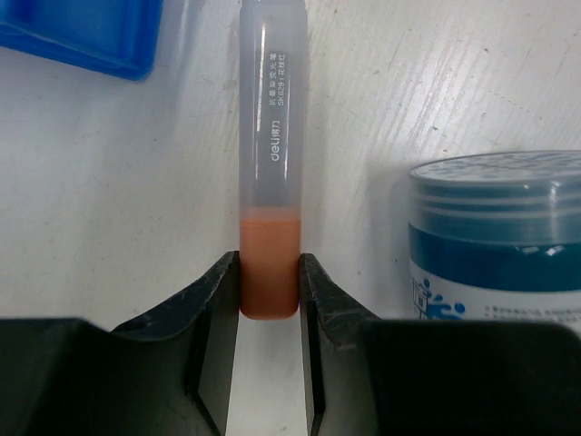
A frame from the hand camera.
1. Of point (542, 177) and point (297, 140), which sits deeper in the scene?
Looks like point (297, 140).
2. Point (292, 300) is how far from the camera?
I'd say 138 mm.
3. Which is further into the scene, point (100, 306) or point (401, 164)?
Point (100, 306) is further.
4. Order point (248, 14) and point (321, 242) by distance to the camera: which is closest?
It looks like point (248, 14) is nearer.
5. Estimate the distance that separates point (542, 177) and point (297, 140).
approx 77 mm
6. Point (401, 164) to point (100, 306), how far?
roughly 158 mm
